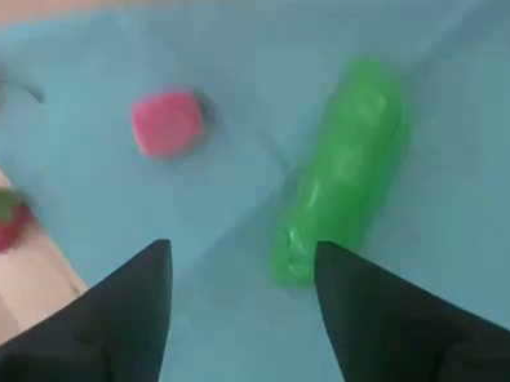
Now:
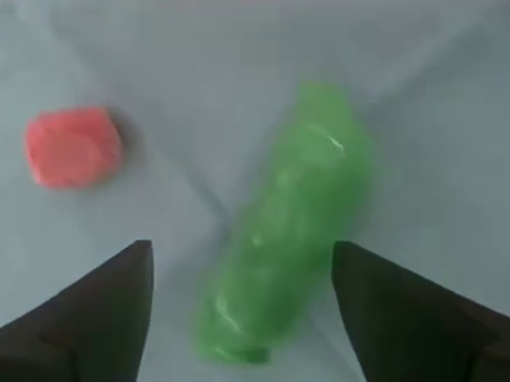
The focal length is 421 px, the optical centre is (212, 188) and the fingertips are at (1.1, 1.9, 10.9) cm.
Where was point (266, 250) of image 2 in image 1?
[326, 190]
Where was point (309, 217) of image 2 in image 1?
[356, 166]
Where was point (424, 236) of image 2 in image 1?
[455, 175]
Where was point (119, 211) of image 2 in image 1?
[204, 172]
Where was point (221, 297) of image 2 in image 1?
[293, 228]
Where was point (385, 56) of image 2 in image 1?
[417, 29]
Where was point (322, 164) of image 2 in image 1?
[366, 123]
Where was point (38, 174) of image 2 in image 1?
[142, 146]
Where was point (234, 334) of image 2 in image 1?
[302, 255]
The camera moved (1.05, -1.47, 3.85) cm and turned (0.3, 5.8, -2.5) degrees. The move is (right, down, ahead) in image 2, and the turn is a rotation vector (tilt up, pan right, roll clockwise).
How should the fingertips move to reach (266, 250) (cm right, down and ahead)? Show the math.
Same point in image 1: (326, 190)
Lens distortion: small
With the camera's turn undone = (326, 190) rotated by (-0.3, -5.8, 2.5) degrees = (281, 196)
Parallax in y = 196 − 250 = -54 px
Pixels from centre = 196 − 188 = 8 px
Depth = (focal length × move down − pixels from centre × move ahead) ÷ parallax = (421 × (-1.47) − 8 × 3.85) ÷ (-54) = (-618.87 − 30.8) ÷ (-54) = -649.67 ÷ (-54) = 12.0 cm
Right of the camera = (x − centre x) × depth ÷ focal length = (266 − 212) × 12.0 ÷ 421 = 1.5 cm
Down from the camera = (y − centre y) × depth ÷ focal length = (250 − 188) × 12.0 ÷ 421 = 1.8 cm
From the fingertips = (right, down, depth) − fingertips = (1.5, 1.8, 12.0) − (1.1, 1.9, 10.9) = (0.4, -0.1, 1.1) cm
If I closed now, would that point be between the fingertips? maybe
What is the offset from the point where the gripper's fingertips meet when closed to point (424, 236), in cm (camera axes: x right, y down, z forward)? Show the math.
Same point in image 1: (455, 175)
Lens distortion: small
With the camera's turn undone = (455, 175) rotated by (-0.3, -5.8, 2.5) degrees = (401, 187)
Parallax in y = 187 − 236 = -49 px
Pixels from centre = 187 − 188 = -1 px
Depth = (focal length × move down − pixels from centre × move ahead) ÷ parallax = (421 × (-1.47) − (-1) × 3.85) ÷ (-49) = (-618.87 − (-3.85)) ÷ (-49) = -615.02 ÷ (-49) = 12.6 cm
Right of the camera = (x − centre x) × depth ÷ focal length = (424 − 212) × 12.6 ÷ 421 = 6.3 cm
Down from the camera = (y − centre y) × depth ÷ focal length = (236 − 188) × 12.6 ÷ 421 = 1.4 cm
From the fingertips = (right, down, depth) − fingertips = (6.3, 1.4, 12.6) − (1.1, 1.9, 10.9) = (5.2, -0.5, 1.7) cm
If I closed now, would that point be between the fingertips? no
